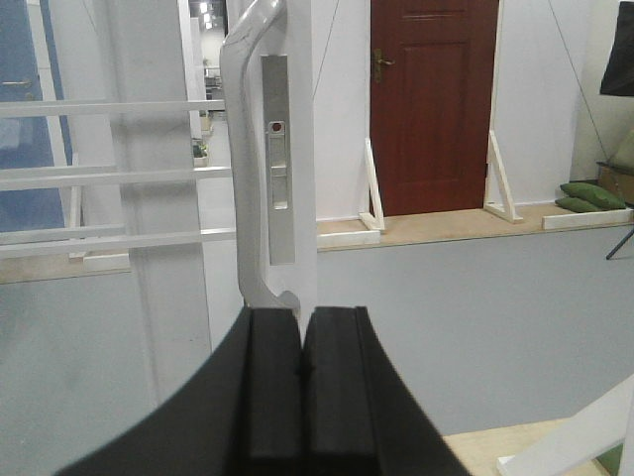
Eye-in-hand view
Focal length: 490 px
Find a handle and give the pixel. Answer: (242, 150)
